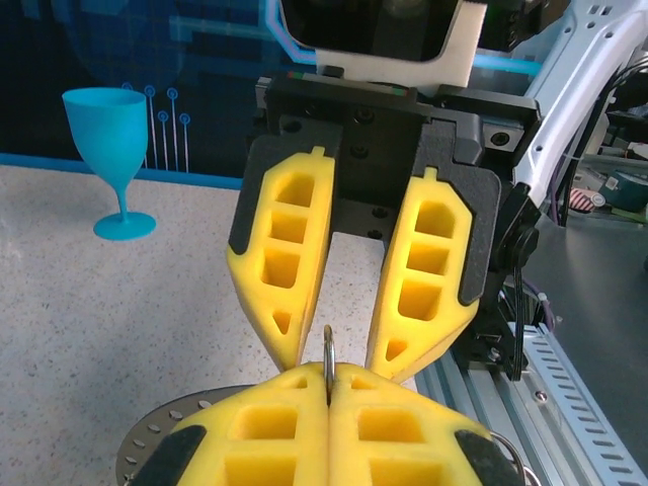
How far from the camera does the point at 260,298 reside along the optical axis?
10.7cm

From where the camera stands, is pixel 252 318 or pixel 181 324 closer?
pixel 252 318

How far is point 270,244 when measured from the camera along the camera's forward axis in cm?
11.1

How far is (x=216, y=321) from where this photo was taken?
1.278 feet

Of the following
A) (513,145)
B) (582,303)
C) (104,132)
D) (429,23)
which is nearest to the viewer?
(429,23)

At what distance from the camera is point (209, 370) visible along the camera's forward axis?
1.110ft

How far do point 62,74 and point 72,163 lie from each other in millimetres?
144

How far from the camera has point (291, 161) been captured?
11.8 cm

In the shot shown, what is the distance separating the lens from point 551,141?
34.7 cm

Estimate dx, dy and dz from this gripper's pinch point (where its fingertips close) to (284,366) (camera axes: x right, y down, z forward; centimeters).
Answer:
(-1.2, -0.2, 1.0)

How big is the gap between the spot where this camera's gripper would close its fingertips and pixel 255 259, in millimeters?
39

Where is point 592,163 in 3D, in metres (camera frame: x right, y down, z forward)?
(0.677, -0.199, 0.982)

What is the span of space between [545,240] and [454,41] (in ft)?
1.974

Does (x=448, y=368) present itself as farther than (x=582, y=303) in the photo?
No

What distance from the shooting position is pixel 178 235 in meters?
0.517

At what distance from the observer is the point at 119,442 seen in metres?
0.275

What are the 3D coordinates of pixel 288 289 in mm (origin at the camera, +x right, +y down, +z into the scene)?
(-10, 13, 107)

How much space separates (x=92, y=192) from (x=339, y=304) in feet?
1.384

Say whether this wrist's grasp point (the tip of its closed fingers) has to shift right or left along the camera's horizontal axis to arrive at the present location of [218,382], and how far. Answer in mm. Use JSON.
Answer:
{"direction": "left", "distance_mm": 90}

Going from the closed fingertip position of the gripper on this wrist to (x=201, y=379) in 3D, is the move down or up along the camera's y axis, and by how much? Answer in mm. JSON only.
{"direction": "down", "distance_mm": 80}

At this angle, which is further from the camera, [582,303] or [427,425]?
[582,303]

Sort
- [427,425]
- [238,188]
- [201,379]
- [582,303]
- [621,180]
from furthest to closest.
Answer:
[621,180], [238,188], [582,303], [201,379], [427,425]

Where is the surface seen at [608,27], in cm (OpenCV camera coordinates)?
(24.4, -18.4, 33.5)

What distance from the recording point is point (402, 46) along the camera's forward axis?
0.114 m

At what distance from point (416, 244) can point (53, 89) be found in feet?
2.477

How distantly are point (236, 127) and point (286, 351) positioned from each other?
62.5cm

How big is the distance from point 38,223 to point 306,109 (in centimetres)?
52.0
